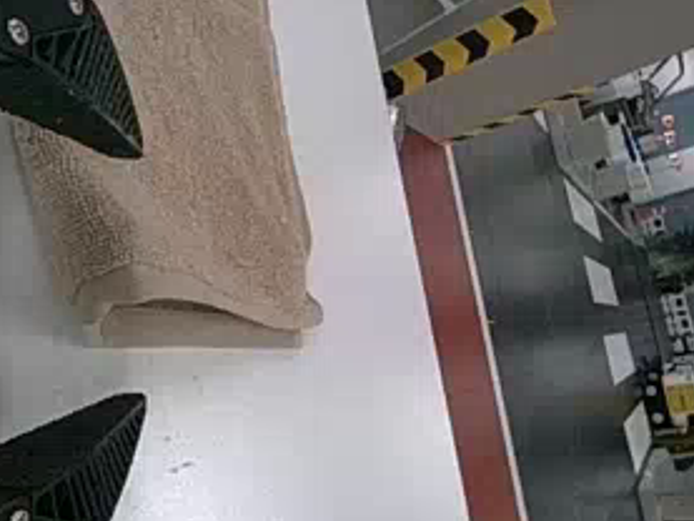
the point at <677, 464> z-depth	7.463 m
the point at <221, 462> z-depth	0.253 m
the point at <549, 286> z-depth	4.530 m
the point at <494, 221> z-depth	3.671 m
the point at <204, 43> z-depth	0.297 m
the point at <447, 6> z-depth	2.079 m
